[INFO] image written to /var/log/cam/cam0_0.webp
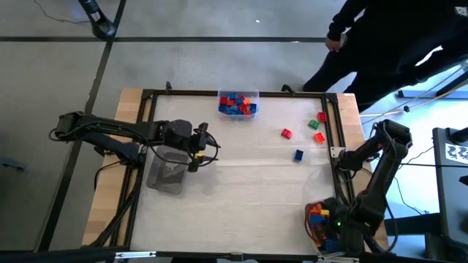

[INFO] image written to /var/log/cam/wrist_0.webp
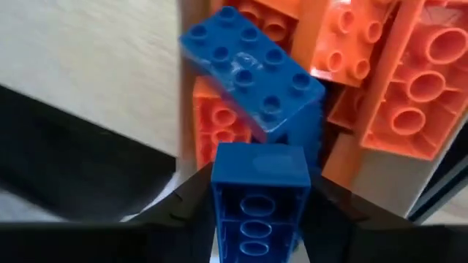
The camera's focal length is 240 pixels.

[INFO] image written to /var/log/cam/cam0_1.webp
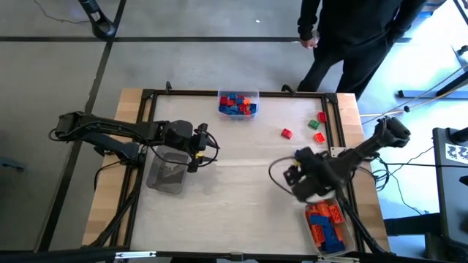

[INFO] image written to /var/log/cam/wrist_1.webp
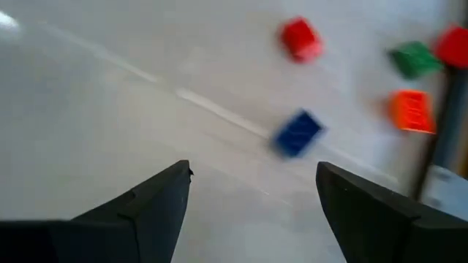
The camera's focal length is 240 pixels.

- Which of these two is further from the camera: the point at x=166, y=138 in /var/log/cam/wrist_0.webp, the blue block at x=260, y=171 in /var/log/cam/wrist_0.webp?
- The point at x=166, y=138 in /var/log/cam/wrist_0.webp is further away.
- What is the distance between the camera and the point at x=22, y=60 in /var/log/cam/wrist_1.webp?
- It's roughly 26.5 centimetres from the lens.
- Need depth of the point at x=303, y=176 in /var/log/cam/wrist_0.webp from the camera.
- Somewhere near 7.8 centimetres.
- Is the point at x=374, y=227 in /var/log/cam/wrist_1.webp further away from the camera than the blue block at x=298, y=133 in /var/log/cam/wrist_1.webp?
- No
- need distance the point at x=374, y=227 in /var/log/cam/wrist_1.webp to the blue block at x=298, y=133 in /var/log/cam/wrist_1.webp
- Best guess: 18.2 centimetres.
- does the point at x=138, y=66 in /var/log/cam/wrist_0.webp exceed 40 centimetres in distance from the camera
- No
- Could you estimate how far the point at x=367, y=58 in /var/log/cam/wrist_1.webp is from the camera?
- Somewhere near 30.5 centimetres.
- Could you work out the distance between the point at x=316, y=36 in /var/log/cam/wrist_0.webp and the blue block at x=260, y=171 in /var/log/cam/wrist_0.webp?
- About 6.1 centimetres, straight-line.
